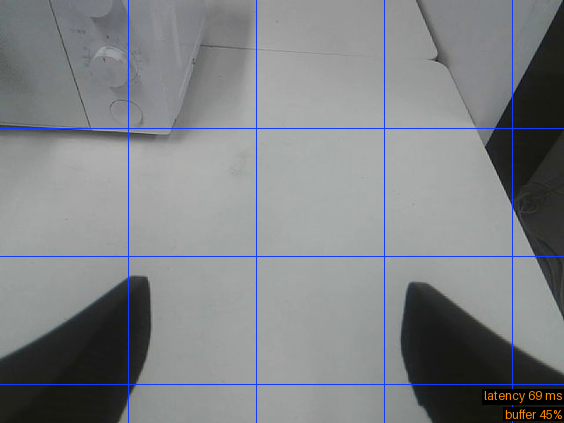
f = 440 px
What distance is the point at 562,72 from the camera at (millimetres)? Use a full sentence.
Seen from the camera, the point at 562,72 lies at a depth of 877 mm.
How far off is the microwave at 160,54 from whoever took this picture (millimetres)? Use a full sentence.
The scene depth at the microwave at 160,54 is 454 mm.
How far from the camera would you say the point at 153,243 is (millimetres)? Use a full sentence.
In this image, the depth of the point at 153,243 is roughly 433 mm.
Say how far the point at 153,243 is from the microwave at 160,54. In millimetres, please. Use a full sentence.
The distance of the point at 153,243 from the microwave at 160,54 is about 193 mm.
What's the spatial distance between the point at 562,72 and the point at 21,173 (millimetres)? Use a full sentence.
The vector from the point at 562,72 to the point at 21,173 has a length of 950 mm.
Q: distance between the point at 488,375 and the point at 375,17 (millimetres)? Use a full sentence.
The segment joining the point at 488,375 and the point at 375,17 has a length of 804 mm.
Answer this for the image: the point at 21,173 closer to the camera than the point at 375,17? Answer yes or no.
yes
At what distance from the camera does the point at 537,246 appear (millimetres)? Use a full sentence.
The camera is separated from the point at 537,246 by 1097 mm.
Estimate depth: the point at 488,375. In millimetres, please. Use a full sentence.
From the viewpoint of this photo, the point at 488,375 is 82 mm away.
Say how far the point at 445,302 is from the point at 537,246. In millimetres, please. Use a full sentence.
The real-world distance between the point at 445,302 and the point at 537,246 is approximately 1158 mm.
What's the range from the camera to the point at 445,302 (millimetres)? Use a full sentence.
Looking through the camera, the point at 445,302 is about 107 mm away.
